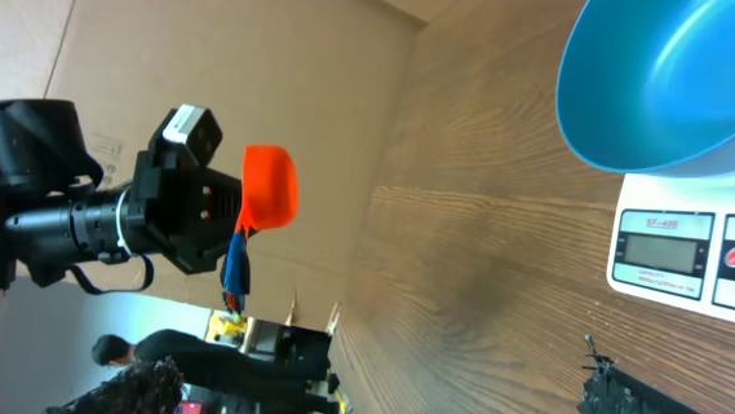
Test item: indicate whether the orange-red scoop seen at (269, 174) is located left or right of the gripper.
Left
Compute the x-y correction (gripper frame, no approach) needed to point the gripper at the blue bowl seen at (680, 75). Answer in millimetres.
197 mm right / 50 mm up
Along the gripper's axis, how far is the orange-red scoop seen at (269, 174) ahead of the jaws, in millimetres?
208 mm
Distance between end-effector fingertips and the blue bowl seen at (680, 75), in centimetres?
30.6 cm
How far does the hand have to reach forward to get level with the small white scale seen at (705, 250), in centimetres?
16.0 cm
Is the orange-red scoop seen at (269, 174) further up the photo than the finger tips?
Yes
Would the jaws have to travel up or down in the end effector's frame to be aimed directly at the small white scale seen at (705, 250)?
Down
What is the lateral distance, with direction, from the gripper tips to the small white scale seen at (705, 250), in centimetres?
19.9 cm right
